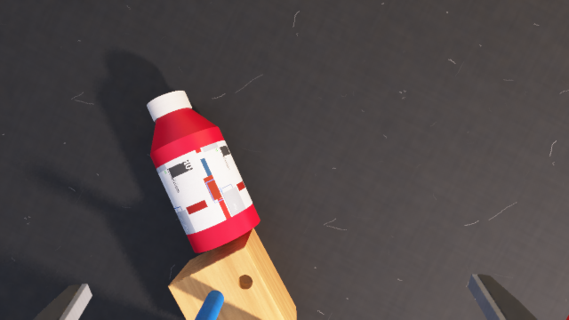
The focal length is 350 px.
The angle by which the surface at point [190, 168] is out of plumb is 83 degrees.
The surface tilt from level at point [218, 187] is 32 degrees.
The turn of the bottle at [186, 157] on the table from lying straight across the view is 66 degrees.
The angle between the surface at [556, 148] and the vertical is 90 degrees.
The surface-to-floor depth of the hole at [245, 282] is 0.4 inches.
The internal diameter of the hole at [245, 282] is 0.4 inches.
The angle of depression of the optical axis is 87 degrees.
